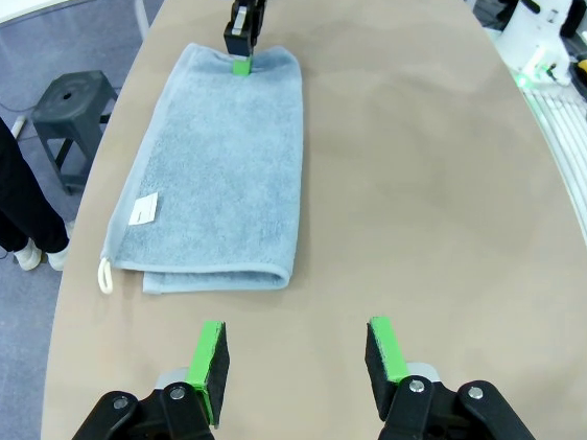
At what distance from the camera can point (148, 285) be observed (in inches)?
13.17

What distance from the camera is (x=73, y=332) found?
308 millimetres

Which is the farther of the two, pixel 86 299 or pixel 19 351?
pixel 19 351

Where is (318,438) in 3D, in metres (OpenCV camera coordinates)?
(0.020, 0.177, 0.271)

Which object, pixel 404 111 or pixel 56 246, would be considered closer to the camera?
pixel 404 111

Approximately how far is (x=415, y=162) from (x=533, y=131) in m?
0.218

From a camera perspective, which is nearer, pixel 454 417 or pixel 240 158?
pixel 454 417

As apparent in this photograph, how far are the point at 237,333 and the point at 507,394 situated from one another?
0.841 ft

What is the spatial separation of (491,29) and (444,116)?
1.924 feet

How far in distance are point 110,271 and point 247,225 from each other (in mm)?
145

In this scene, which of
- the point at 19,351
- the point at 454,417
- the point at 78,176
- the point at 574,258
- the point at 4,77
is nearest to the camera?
the point at 454,417

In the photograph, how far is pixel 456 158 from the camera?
421mm

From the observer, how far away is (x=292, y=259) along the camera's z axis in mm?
344

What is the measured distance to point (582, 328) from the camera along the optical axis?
1.034 feet

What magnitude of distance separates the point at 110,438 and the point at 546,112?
910mm

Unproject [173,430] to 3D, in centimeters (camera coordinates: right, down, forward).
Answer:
(-3.0, 5.2, 8.0)

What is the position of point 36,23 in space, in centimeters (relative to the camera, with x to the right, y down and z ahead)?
(-204.5, -158.9, 222.3)

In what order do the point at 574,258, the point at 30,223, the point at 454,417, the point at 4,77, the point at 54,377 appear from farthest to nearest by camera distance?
1. the point at 4,77
2. the point at 30,223
3. the point at 574,258
4. the point at 54,377
5. the point at 454,417

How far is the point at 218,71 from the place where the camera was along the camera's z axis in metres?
0.481

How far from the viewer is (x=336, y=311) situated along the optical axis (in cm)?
32.7

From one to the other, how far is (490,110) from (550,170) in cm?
12.1

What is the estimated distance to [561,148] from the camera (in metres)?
0.634

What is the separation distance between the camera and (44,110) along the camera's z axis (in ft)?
3.656
